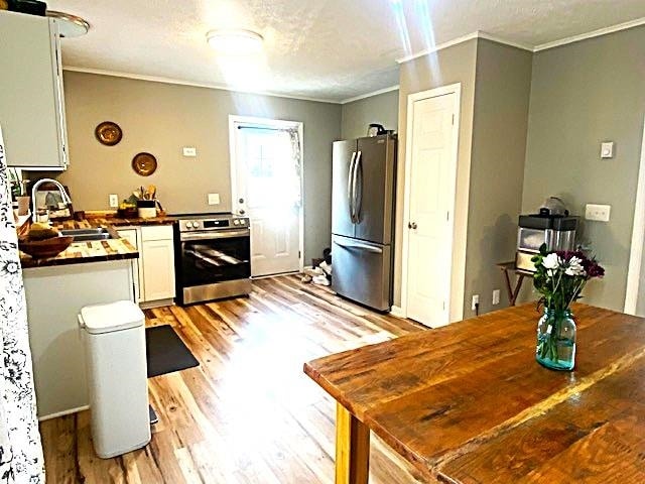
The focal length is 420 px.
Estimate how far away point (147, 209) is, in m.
4.363
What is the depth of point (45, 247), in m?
2.170
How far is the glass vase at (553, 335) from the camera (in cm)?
119.8
